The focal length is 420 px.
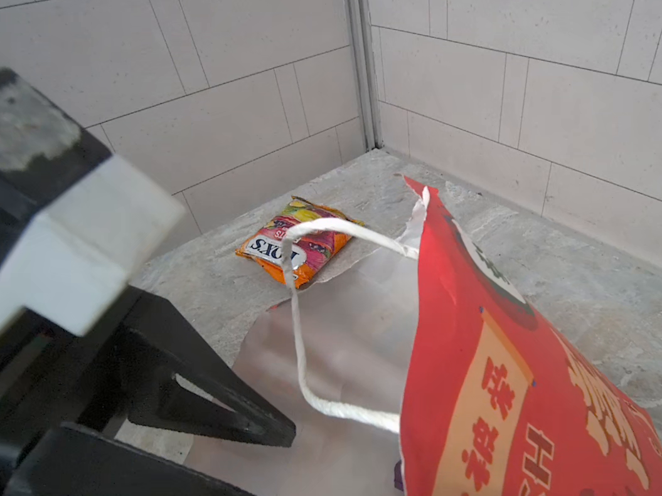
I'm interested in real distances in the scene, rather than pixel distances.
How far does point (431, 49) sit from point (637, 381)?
564 millimetres

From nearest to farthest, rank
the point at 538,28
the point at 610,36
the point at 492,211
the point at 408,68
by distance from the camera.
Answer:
the point at 610,36 < the point at 538,28 < the point at 492,211 < the point at 408,68

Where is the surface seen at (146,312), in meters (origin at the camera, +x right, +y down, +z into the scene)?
(-0.077, 0.028, 0.199)

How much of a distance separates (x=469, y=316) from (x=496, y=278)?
0.041 metres

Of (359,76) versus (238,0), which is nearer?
(238,0)

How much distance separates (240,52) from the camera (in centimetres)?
75.2

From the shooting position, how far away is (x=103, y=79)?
0.675m

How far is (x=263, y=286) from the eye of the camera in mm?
608

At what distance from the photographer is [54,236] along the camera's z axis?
0.112m

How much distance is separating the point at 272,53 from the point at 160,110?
0.647 ft

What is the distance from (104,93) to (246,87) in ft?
0.658

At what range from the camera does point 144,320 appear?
19.7 cm

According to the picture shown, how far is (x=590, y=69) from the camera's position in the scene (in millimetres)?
496

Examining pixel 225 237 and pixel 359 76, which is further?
pixel 359 76

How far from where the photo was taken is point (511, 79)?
1.964 ft

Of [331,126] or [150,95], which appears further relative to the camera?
[331,126]

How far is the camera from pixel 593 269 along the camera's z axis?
1.642 feet

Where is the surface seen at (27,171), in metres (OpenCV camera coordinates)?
(-0.068, -0.016, 0.117)

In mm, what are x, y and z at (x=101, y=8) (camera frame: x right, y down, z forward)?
(-281, -283, 647)

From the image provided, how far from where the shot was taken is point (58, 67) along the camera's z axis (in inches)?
25.37

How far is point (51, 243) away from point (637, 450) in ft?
0.793

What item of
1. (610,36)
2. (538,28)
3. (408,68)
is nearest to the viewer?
(610,36)

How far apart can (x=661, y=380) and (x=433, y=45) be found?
57.1cm
